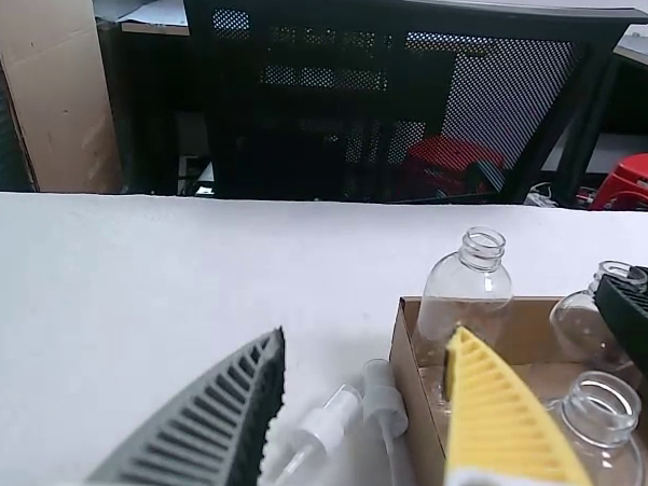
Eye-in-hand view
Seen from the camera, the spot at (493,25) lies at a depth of 0.622m.
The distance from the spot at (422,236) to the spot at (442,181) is 0.351m.
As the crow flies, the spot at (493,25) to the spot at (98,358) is 0.588m.
